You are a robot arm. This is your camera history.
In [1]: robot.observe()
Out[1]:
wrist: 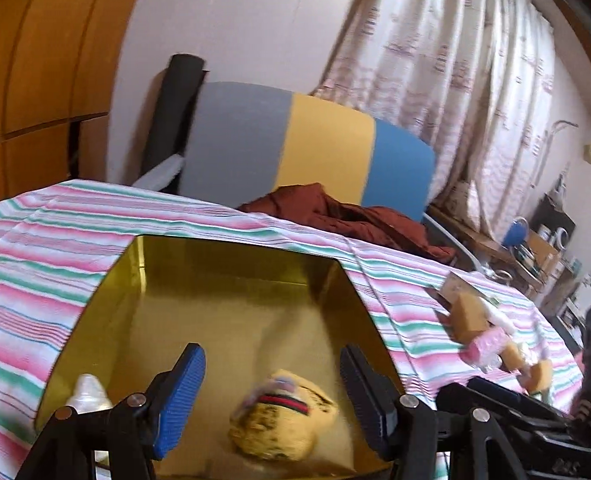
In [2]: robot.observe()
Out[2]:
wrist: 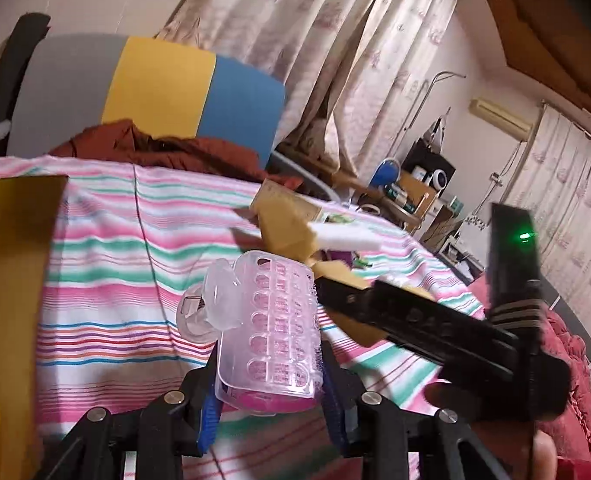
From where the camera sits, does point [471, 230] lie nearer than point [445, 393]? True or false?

false

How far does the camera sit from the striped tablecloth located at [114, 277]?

roughly 0.178m

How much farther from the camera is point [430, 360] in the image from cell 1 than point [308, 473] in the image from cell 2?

0.190m

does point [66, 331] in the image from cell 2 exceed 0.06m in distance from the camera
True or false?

true

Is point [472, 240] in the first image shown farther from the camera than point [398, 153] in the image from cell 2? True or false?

false

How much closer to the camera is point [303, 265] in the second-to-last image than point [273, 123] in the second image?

0.796m

